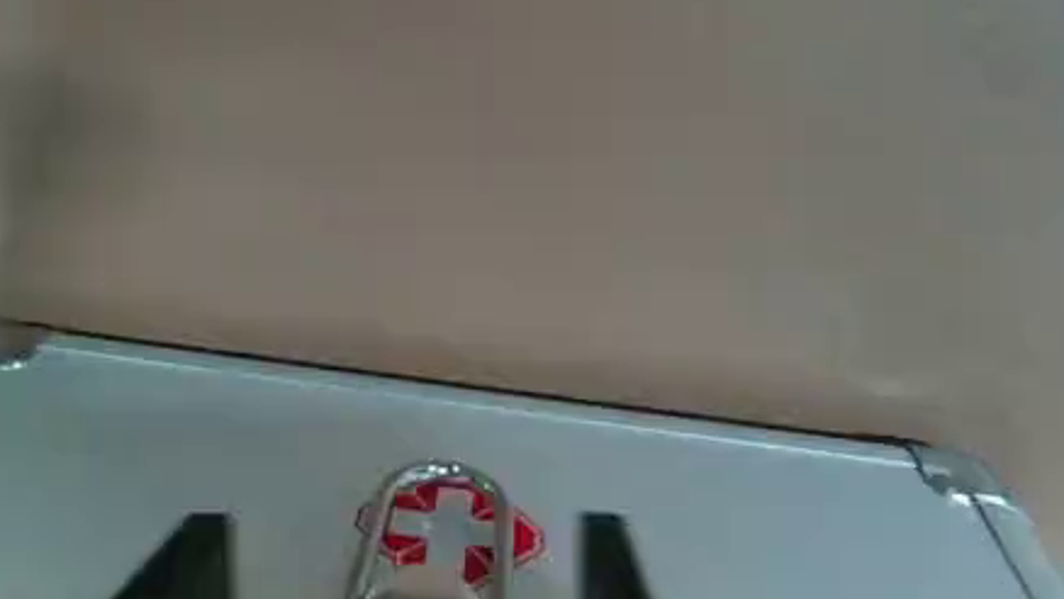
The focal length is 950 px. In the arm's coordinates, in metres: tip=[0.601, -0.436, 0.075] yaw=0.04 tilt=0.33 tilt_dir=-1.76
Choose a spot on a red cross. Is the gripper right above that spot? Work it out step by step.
Red cross: at (444, 536)
Going straight down, the gripper lands at: (409, 553)
Error right in the image: about 0.005 m
Error up in the image: about -0.006 m
Image right, in the arm's axes = (cos(yaw), sin(yaw)) = (cos(0.04), sin(0.04)) = (0.999, 0.040)
Image up, in the arm's axes = (-sin(yaw), cos(yaw)) = (-0.040, 0.999)
Move = error right * image right + error up * image up = 0.005 * (0.999, 0.040) + (-0.006) * (-0.040, 0.999) = (0.005, -0.006) m
Target = tip + move = (0.601, -0.436) + (0.005, -0.006) = (0.606, -0.442) m
Distance to move = sqrt(0.005^2 + (-0.006)^2) = 0.008 m
Lined up (within 0.02 m)? 0.008 < 0.02, so yes
